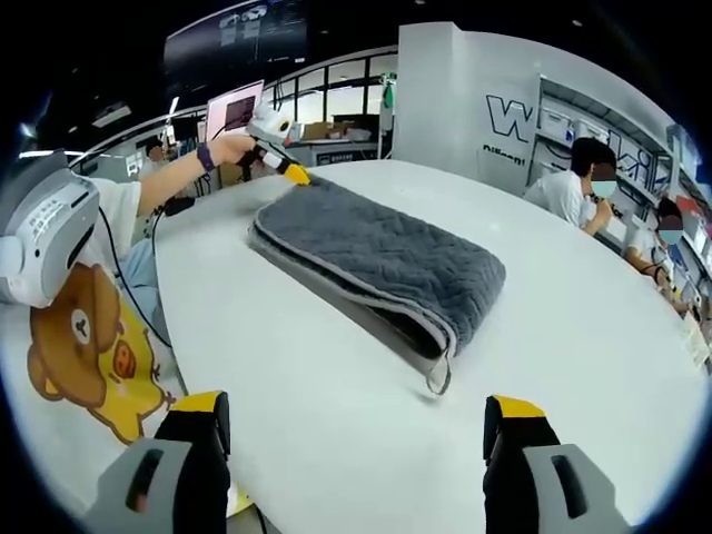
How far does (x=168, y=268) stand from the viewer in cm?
29.6

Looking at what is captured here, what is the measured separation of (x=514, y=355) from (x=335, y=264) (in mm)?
216

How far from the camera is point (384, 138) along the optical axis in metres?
2.283

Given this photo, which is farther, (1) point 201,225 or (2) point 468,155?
(2) point 468,155

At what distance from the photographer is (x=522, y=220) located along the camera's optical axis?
54.3 centimetres

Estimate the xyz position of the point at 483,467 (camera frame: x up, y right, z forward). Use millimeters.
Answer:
(-134, 93, 115)

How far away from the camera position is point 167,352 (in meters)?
0.216

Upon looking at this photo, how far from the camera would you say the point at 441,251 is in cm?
26.8

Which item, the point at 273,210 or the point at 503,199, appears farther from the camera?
the point at 503,199

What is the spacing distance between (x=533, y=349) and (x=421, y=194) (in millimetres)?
531

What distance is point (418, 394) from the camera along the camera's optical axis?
0.171 m

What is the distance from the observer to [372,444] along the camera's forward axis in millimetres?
138

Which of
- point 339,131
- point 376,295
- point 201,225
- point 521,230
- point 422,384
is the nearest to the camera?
point 422,384

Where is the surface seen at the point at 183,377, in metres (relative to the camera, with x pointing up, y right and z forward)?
(-0.086, -0.163, 0.162)

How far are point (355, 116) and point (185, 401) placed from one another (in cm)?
401.6

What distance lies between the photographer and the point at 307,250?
27.2cm

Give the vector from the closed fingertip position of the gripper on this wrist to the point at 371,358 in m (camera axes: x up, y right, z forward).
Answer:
(-0.009, 0.000, 0.071)

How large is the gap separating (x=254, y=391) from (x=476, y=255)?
273 mm

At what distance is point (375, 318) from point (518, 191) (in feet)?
8.517

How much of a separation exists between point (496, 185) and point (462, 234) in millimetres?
2309

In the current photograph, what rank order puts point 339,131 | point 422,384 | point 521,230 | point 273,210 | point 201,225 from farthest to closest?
point 339,131
point 521,230
point 201,225
point 273,210
point 422,384

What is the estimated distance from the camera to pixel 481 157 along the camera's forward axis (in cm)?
201.5

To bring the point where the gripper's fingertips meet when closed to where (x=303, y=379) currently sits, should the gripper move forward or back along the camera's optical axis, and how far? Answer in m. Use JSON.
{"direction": "forward", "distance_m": 0.051}

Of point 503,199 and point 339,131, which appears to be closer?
point 503,199

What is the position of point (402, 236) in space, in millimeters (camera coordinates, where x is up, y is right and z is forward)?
(65, 58, 301)

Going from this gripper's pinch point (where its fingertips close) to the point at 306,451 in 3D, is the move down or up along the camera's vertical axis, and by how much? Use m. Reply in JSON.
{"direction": "down", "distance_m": 0.060}

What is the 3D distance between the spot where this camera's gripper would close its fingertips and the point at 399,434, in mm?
59
